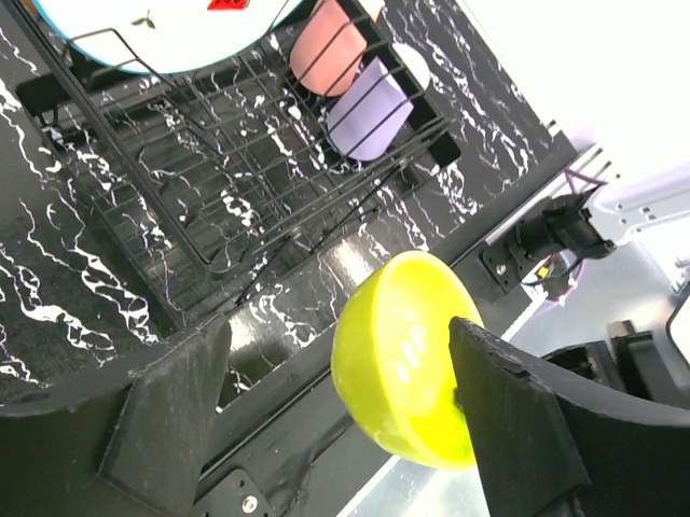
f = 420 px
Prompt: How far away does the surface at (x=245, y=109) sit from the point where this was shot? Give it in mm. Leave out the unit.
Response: 531

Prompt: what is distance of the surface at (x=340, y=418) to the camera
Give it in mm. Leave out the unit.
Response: 470

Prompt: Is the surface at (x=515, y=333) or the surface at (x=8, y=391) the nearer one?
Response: surface at (x=8, y=391)

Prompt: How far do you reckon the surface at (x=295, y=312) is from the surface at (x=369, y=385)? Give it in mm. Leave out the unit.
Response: 311

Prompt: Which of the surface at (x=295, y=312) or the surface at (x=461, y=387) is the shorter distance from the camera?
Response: surface at (x=461, y=387)

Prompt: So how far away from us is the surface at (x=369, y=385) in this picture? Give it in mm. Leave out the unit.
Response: 185

